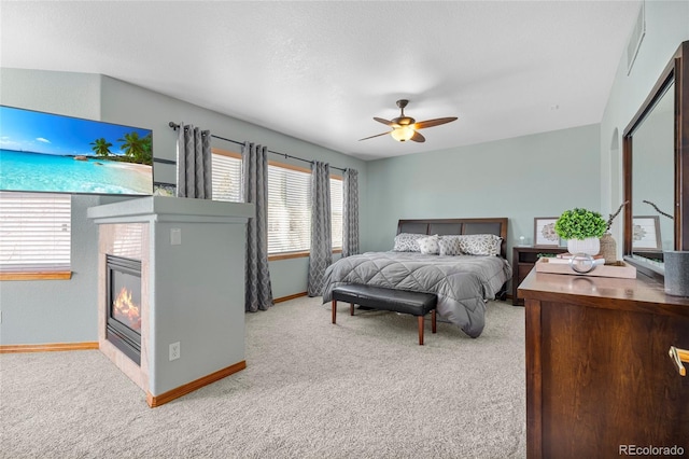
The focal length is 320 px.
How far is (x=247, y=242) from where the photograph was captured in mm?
4191

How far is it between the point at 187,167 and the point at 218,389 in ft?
7.95

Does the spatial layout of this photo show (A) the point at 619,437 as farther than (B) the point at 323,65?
No

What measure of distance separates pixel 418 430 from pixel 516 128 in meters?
4.42

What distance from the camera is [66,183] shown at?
2.71m

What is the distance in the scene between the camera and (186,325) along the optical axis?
7.16ft

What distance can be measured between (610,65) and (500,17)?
1431 mm

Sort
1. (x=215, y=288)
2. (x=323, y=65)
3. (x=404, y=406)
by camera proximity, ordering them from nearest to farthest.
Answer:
1. (x=404, y=406)
2. (x=215, y=288)
3. (x=323, y=65)

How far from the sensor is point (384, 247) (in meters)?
6.48

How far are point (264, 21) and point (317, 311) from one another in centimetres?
326

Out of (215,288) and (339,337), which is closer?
(215,288)

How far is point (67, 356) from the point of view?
9.20 feet

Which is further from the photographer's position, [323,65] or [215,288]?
[323,65]

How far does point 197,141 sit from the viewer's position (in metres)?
3.66

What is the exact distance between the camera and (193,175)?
359 cm

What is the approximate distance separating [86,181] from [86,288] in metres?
1.03

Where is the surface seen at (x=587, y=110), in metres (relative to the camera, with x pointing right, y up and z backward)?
(3.01, 1.47, -3.91)

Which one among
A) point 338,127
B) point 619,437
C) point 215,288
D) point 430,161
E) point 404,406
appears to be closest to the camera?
point 619,437

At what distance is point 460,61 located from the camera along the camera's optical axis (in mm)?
2758

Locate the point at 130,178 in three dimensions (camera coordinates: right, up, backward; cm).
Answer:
(-198, 47, -293)

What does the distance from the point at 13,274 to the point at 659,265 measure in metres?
4.59

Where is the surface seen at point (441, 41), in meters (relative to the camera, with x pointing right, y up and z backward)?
(0.76, 1.46, -2.46)

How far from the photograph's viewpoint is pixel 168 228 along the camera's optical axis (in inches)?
81.4
